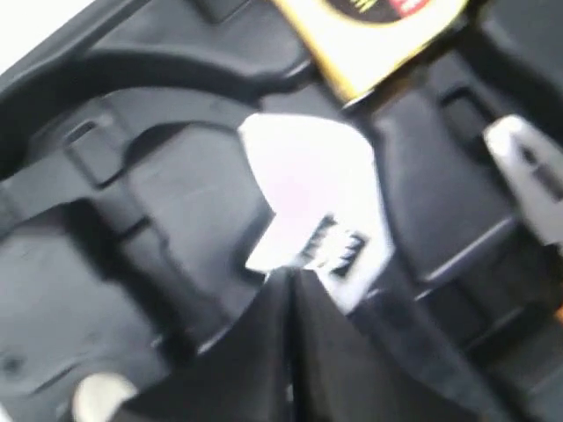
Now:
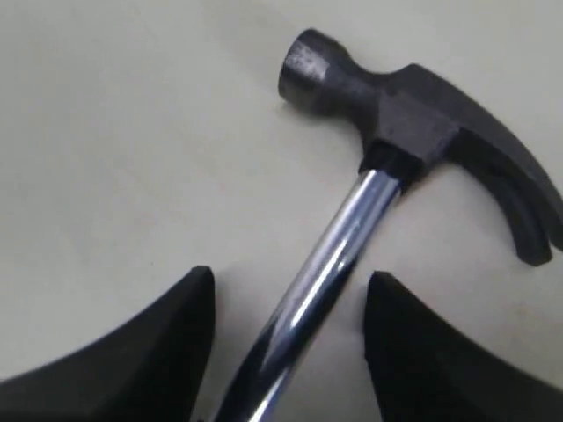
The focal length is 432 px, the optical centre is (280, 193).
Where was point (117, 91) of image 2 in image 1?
out of view
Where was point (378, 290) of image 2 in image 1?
on the gripper
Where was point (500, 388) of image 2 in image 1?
on the gripper
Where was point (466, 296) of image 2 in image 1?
out of view
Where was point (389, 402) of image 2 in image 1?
on the gripper
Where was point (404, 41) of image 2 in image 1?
out of view
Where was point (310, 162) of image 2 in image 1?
out of view
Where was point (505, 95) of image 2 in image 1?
out of view
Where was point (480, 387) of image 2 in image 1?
on the gripper
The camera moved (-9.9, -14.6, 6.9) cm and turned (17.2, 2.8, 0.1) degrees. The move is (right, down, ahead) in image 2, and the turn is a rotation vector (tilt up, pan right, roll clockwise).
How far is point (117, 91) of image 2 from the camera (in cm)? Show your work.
Match in image 1: out of view, so can't triangulate
Depth by eye ≈ 15.3 cm
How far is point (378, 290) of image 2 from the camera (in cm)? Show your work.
Match in image 1: it moves with the camera, so can't triangulate
Depth by eye ≈ 10.7 cm
